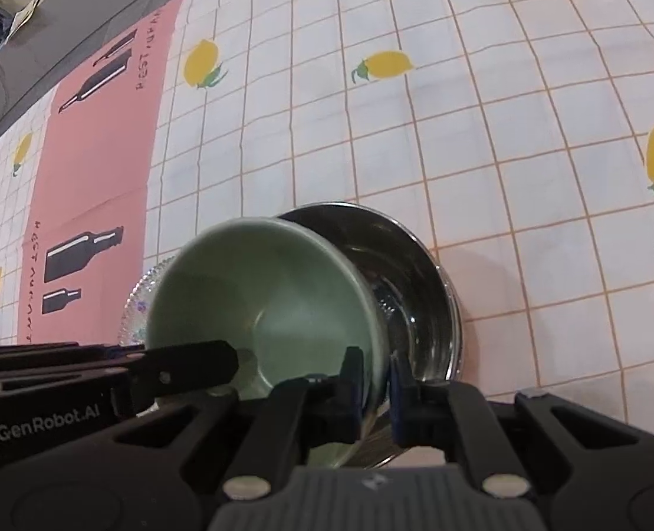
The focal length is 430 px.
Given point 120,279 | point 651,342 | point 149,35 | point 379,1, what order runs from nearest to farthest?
1. point 651,342
2. point 379,1
3. point 120,279
4. point 149,35

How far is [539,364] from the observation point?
23.4 centimetres

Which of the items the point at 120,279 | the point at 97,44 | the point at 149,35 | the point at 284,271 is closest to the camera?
the point at 284,271

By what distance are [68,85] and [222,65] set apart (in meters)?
0.382

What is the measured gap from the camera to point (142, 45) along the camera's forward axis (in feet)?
1.677

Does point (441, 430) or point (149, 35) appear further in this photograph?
point (149, 35)

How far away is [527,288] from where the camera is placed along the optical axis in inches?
9.75

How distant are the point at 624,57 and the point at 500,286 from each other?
0.200 metres

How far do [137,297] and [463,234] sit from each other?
0.874 feet

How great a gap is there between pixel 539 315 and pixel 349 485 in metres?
0.221

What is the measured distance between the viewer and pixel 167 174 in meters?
0.413

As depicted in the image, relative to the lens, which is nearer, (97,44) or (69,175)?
(69,175)

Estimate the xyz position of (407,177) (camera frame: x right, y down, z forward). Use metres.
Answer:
(0.055, -0.061, 0.299)

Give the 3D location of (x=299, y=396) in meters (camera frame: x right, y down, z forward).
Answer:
(-0.006, 0.027, 0.090)

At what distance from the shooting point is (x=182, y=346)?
0.507 feet

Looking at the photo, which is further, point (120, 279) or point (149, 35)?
point (149, 35)

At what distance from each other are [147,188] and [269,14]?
22.0 cm

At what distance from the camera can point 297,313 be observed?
0.178 m

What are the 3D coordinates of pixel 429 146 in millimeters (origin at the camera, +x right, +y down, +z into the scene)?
(71, -84, 297)

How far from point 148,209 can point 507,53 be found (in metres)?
0.353

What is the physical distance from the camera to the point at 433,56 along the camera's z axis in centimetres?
31.3

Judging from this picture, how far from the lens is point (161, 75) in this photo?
1.533ft

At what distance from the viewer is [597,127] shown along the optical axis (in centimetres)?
24.6
